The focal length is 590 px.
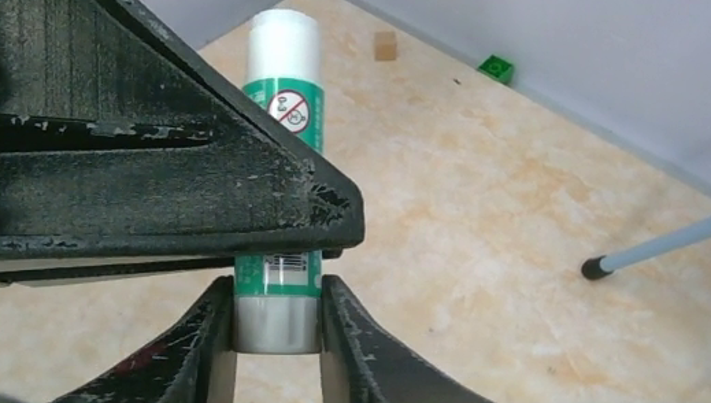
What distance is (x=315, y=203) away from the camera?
0.119 meters

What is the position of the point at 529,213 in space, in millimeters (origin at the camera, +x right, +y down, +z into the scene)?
(169, 12, 601)

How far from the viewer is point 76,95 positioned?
0.355 feet

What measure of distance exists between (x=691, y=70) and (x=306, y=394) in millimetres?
478

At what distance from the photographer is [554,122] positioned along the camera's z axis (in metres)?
0.680

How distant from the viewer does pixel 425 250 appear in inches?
22.43

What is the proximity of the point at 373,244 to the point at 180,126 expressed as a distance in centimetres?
46.6

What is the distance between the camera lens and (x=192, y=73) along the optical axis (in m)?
0.115

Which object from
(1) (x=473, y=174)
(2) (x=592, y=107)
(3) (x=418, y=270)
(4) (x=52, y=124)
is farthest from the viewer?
(2) (x=592, y=107)

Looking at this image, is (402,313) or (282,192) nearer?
(282,192)

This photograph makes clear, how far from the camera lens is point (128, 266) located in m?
0.121

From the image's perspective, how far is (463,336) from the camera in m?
0.517

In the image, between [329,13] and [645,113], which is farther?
[329,13]

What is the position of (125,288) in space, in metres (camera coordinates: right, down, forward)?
(-0.215, 0.081, 0.532)

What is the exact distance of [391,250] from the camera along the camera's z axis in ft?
1.865

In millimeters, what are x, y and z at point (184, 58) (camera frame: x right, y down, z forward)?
(-34, -28, 113)

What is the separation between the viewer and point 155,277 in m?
0.540

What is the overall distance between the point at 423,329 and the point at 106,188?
44.0 centimetres

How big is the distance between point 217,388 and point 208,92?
0.186 feet

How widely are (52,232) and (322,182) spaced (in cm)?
5.2

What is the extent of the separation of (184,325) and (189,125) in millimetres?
38

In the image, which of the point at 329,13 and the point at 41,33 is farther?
the point at 329,13

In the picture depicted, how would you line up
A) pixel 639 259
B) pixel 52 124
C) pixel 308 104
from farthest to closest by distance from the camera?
pixel 639 259, pixel 308 104, pixel 52 124
